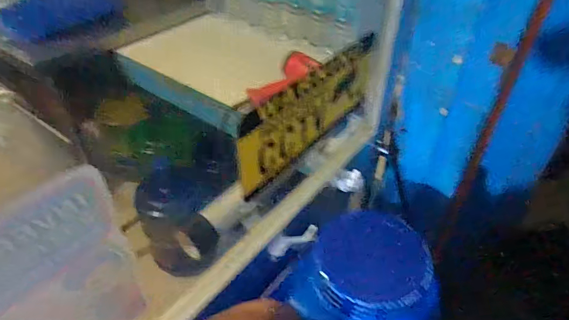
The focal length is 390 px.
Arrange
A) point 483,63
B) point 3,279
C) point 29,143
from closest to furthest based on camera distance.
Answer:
point 3,279 → point 483,63 → point 29,143

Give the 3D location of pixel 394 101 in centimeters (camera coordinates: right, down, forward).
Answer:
(16.1, -8.5, 55.6)

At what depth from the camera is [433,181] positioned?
58.2 cm

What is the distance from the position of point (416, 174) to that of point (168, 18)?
95.2 centimetres

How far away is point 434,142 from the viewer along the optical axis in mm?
550

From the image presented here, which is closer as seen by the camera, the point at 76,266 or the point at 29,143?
the point at 76,266

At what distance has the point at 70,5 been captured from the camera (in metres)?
1.07

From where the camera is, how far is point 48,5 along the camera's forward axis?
3.365 ft

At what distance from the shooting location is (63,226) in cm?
21.7

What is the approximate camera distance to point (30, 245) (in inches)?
8.09

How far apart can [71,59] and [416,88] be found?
1.04 metres

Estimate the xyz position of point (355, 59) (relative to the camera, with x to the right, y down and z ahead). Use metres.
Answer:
(0.076, -0.107, 0.407)

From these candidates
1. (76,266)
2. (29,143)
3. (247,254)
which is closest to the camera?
(76,266)

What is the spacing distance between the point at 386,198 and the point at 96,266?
1.626 ft

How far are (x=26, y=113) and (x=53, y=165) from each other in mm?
234

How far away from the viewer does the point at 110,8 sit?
114.3 cm

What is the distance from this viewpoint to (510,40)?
0.43 meters

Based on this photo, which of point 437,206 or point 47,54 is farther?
point 47,54

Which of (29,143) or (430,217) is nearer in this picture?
(430,217)

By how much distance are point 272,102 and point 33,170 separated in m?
1.54

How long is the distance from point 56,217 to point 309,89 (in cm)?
23.1

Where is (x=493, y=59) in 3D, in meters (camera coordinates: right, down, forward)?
(0.250, -0.120, 0.453)

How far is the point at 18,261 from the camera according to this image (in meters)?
0.20
